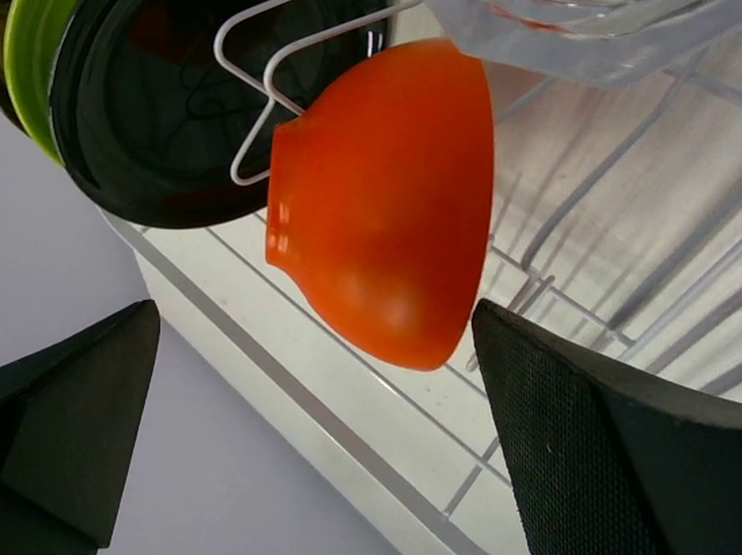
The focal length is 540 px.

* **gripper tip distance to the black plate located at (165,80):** 114 millimeters
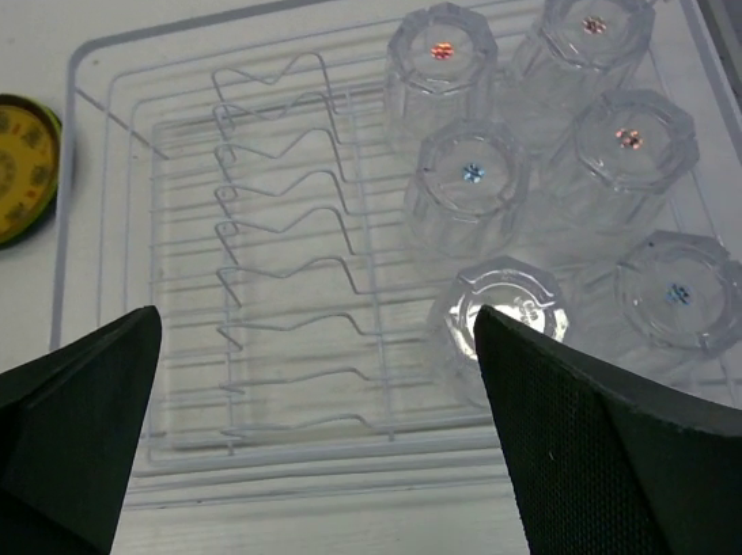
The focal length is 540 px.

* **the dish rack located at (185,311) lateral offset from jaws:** left by 104 millimeters
